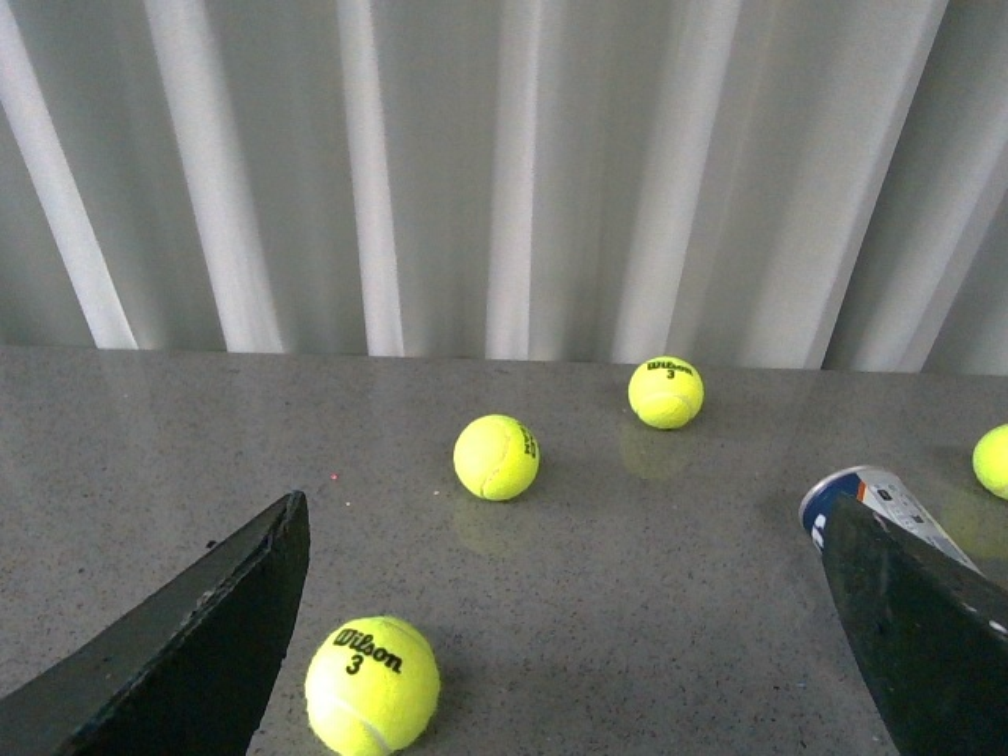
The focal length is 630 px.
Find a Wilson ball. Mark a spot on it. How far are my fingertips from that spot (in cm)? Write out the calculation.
Where the fingertips would meet: pixel (558, 519), depth ≈ 10.2 cm
Wilson ball: pixel (374, 685), depth ≈ 30.5 cm
Forward = object depth - fingertip depth = 30.5 - 10.2 = 20.3 cm
Right of the fingertips ≈ -7.2 cm
Down from the fingertips ≈ 12.4 cm
Total distance = √(forward² + right² + down²) = √(20.3² + (-7.2)² + 12.4²) = 24.9 cm
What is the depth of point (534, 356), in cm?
71.9
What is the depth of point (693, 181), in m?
0.603
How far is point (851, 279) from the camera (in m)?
0.681
